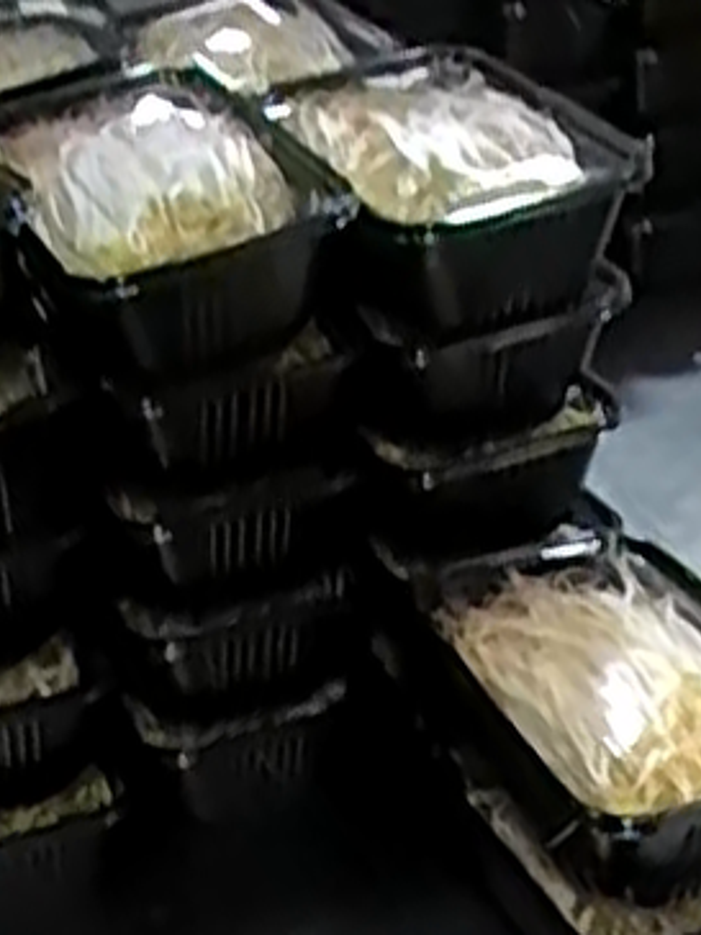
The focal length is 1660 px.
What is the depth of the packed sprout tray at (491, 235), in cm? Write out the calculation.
Edge pixels: (305, 147), (649, 147)
Physical span: about 14.9 cm
Span in pixels = 649 - 305 = 344 px
Depth = focal length * physical span / span in pixels = 1660 * 14.9 / 344 = 71.9 cm
